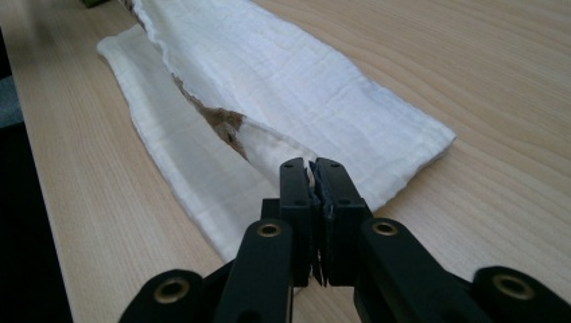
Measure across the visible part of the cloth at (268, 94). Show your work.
Real span: about 14.9 cm
Endpoints: (165, 176), (329, 47)
Span in the image = sqrt((329 - 165)^2 + (176 - 47)^2) = 209 px
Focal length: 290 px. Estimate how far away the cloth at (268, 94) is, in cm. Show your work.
Distance = focal length * real span / span in the image = 290 * 14.9 / 209 = 20.7 cm
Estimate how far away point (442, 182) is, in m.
0.157
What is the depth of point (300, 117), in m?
0.195
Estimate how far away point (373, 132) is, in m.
0.180
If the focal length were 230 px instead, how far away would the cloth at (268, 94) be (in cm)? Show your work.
Distance = focal length * real span / span in the image = 230 * 14.9 / 209 = 16.4 cm
